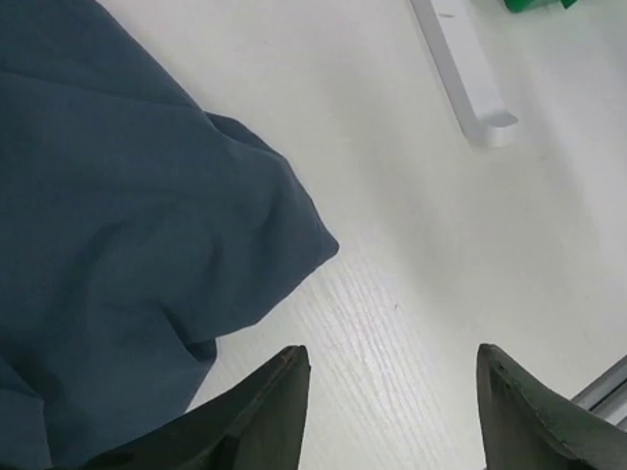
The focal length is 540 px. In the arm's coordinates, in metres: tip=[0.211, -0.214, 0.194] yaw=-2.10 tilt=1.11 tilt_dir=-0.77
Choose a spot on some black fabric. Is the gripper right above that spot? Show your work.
Black fabric: pixel (119, 226)
Spot straight below the gripper: (257, 376)
Gap right in the image ≈ -0.077 m
Gap up in the image ≈ 0.068 m
Image right, in the arm's axes = (cos(yaw), sin(yaw)) = (cos(-2.10), sin(-2.10)) = (-0.505, -0.863)
Image up, in the arm's axes = (-sin(yaw), cos(yaw)) = (0.863, -0.505)
Move = gap right · image right + gap up · image up = -0.077 · (-0.505, -0.863) + 0.068 · (0.863, -0.505) = (0.098, 0.032) m
Target = tip + move = (0.211, -0.214) + (0.098, 0.032) = (0.309, -0.182) m
Distance to move = √(0.098² + 0.032²) = 0.103 m
Lined up (within 0.02 m)? 0.103 ≥ 0.02, so no
